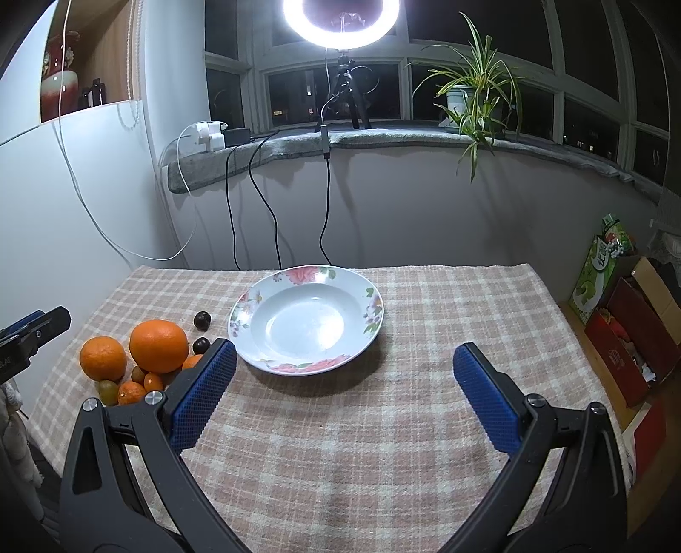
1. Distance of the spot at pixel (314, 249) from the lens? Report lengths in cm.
Looks like 60.7 cm.
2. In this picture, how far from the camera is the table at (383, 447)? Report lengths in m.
Roughly 0.179 m from the viewpoint.
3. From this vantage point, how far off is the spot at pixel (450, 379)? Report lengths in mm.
Roughly 230 mm from the viewpoint.
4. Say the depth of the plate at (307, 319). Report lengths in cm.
31.2 cm from the camera.
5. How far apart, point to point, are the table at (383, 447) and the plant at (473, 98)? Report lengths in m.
Roughly 0.515 m in a straight line.
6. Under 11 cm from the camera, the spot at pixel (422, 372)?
Nope
